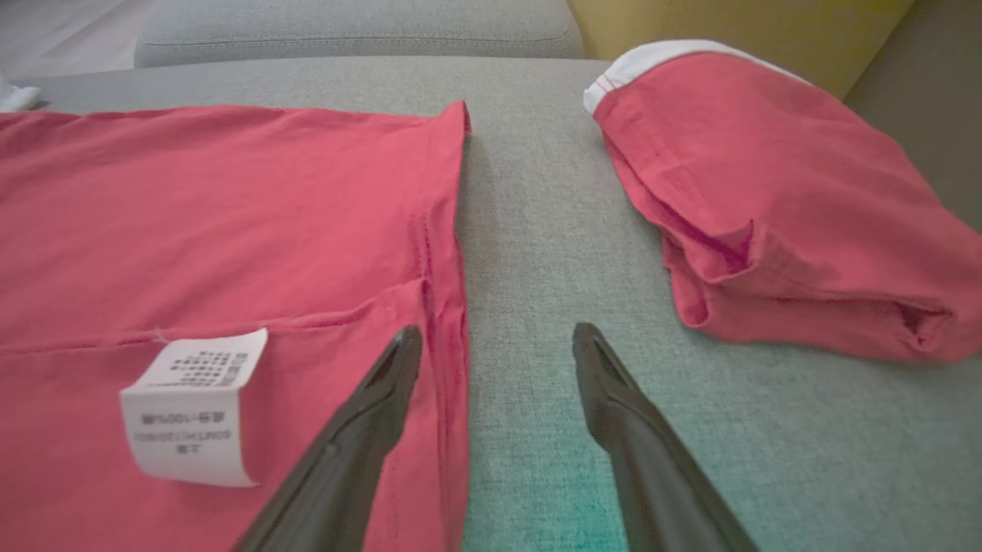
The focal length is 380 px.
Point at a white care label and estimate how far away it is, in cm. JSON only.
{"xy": [179, 401], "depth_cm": 8.8}
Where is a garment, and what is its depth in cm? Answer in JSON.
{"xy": [823, 257], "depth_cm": 13.1}
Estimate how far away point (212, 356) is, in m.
0.106
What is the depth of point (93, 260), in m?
0.140
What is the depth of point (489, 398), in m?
0.122
